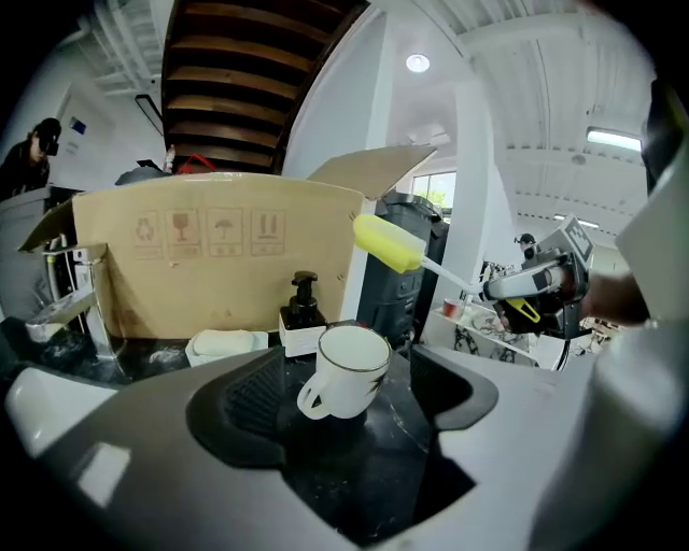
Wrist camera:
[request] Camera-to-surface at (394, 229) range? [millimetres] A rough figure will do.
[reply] 180
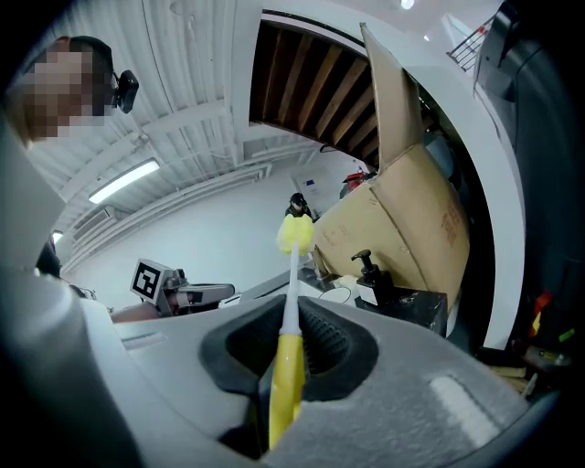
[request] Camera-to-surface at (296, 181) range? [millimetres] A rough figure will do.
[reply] 3072
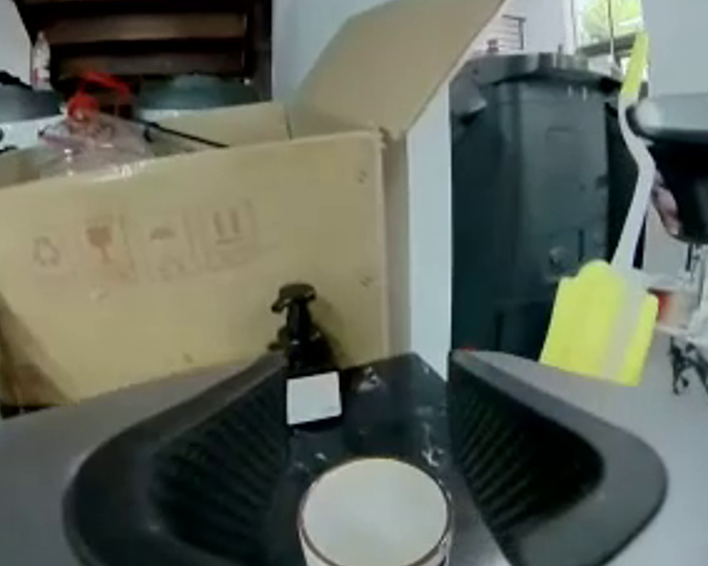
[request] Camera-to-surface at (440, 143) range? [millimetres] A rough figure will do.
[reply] 653
